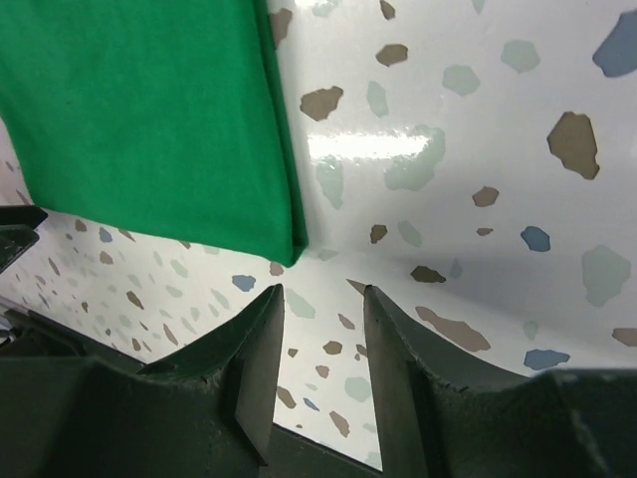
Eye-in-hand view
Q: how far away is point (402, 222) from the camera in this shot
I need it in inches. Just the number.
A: 5.8
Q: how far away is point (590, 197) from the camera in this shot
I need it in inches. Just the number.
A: 4.3
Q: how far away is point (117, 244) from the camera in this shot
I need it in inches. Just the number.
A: 11.0
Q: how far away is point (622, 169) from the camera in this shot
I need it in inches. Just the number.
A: 4.1
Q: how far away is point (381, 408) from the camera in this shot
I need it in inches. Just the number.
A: 4.0
